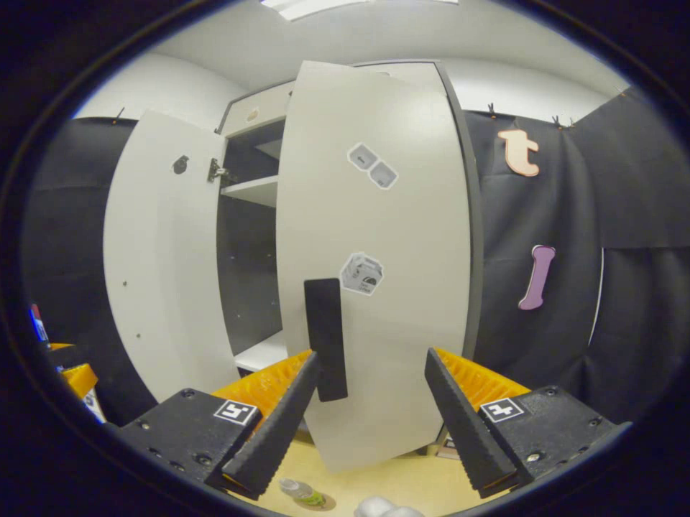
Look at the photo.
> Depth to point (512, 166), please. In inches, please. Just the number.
28.0
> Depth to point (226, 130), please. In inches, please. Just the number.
15.7
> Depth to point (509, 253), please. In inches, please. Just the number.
29.2
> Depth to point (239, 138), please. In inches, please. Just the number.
17.1
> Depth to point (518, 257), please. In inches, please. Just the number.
28.7
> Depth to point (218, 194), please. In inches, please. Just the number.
17.0
